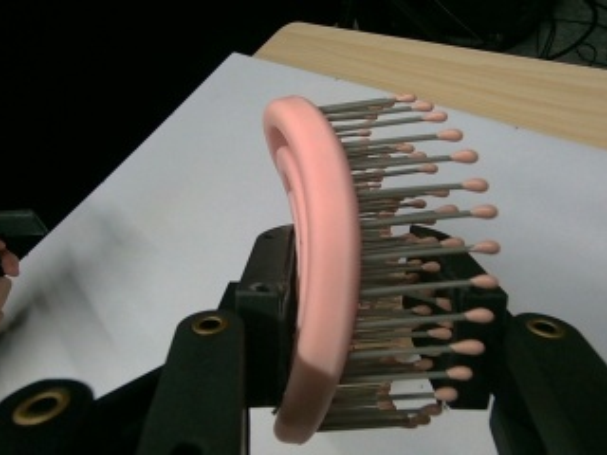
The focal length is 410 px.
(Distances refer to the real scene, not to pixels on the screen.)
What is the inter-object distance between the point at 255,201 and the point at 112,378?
0.196 metres

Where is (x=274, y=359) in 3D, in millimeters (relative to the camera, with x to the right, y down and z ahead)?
(-5, 24, 74)

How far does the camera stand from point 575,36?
4.054 ft

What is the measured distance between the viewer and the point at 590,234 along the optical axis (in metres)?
0.252

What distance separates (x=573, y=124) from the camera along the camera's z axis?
12.73 inches

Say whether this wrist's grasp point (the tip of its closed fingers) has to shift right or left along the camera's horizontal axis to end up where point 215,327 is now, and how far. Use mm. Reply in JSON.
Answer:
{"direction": "left", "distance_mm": 26}

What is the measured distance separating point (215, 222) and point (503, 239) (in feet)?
0.835

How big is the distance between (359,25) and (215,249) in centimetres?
120.4

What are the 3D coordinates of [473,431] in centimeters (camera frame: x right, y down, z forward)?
(9.3, 11.2, 22.3)

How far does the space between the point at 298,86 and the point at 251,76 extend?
0.086m

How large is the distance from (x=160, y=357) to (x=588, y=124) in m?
0.391

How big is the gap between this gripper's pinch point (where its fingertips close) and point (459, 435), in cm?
17.3

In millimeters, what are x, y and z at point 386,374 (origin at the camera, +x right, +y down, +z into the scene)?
(16, 28, 78)

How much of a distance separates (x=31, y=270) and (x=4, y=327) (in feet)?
0.228

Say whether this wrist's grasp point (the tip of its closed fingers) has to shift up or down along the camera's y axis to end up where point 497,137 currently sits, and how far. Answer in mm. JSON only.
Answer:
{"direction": "up", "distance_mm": 77}

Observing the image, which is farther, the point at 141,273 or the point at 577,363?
the point at 141,273

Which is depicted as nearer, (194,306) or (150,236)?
(194,306)

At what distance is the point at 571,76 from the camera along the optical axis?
34.8 cm

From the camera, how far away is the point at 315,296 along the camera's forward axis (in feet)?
0.209

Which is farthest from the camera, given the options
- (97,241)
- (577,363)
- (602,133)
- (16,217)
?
(97,241)

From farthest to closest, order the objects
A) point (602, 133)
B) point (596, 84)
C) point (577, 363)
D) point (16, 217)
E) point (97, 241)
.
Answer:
point (97, 241) > point (16, 217) > point (596, 84) > point (602, 133) > point (577, 363)

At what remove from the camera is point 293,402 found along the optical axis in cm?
7.1

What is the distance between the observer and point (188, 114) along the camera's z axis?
534mm

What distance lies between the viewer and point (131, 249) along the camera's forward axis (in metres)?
0.433

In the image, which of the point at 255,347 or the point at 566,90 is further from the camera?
the point at 566,90

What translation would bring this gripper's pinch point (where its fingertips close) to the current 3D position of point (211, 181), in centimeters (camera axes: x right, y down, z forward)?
(-10.8, -5.6, 32.8)

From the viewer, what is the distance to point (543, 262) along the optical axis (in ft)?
0.837
